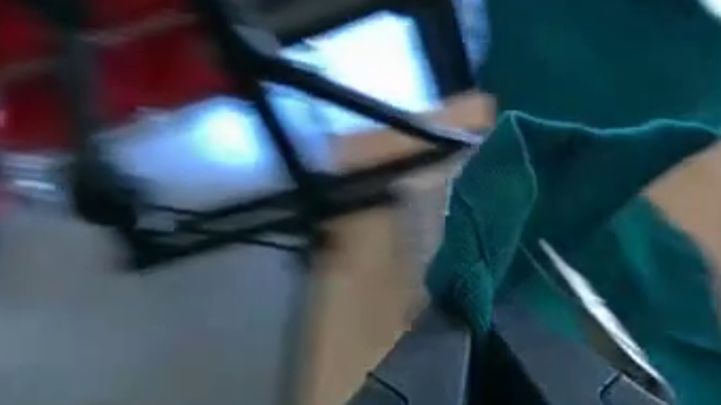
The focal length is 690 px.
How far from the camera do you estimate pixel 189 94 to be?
2643 mm

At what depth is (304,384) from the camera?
681 millimetres

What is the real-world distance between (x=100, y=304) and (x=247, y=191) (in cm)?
159.8

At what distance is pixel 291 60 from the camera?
75.3cm

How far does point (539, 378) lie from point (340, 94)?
71.7cm

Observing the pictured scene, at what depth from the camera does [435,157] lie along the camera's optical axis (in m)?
0.86

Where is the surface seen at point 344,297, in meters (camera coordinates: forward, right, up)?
(0.754, -0.016, -0.104)

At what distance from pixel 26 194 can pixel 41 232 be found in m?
0.34

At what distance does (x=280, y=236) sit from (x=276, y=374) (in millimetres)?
217

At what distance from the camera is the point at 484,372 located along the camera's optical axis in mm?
89

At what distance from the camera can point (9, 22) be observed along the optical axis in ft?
8.19

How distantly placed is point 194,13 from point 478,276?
2.127 feet

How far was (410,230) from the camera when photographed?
31.49 inches

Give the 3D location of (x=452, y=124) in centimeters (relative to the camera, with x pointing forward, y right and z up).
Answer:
(92.9, 12.7, 10.7)

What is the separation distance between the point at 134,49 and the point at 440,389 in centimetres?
264.7

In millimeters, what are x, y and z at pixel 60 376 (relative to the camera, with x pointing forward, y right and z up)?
(2132, -900, -526)

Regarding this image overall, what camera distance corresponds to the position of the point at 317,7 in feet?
3.59

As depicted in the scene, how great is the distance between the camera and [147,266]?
93.0cm
